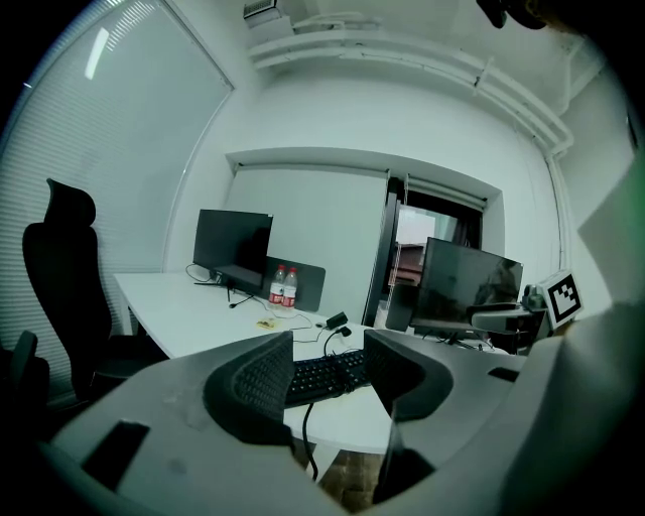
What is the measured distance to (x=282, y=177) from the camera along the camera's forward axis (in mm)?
1045

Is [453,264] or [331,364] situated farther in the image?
[453,264]

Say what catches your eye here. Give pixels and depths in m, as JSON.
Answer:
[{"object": "keyboard", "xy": [325, 374], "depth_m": 0.307}]

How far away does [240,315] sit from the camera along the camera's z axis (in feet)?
1.802

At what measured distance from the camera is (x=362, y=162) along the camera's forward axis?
91.0 centimetres

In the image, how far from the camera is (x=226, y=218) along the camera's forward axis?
2.386ft

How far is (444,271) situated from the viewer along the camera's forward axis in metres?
0.497

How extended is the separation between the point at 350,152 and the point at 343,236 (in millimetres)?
547

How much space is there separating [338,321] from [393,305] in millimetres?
286

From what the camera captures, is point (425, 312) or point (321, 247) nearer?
point (425, 312)

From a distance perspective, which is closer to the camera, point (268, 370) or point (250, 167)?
point (268, 370)

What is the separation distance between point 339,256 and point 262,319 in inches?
22.58

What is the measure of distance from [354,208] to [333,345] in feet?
2.616

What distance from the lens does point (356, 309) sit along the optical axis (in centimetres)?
90.9

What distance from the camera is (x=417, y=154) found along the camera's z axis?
74.9 cm

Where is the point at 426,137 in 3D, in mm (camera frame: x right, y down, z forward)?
(688, -812, 743)

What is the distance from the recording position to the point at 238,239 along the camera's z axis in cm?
70.5

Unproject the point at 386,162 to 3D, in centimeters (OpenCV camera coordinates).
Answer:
(40.4, -62.1, 85.3)
